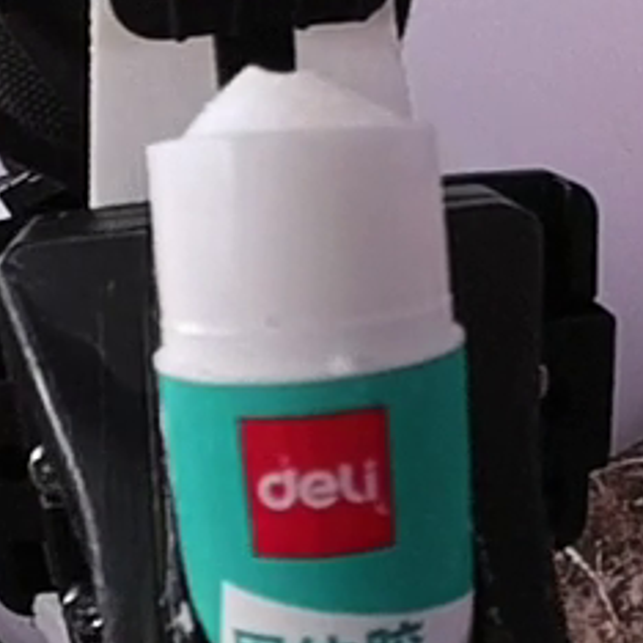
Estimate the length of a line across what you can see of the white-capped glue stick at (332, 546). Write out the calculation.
Actual span ≈ 2.1 cm
Edges: (181, 555), (470, 539)
Span in pixels = sqrt((470 - 181)^2 + (555 - 539)^2) = 289 px
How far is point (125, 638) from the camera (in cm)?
7.0
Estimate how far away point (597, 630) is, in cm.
54.1
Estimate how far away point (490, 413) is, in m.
0.087
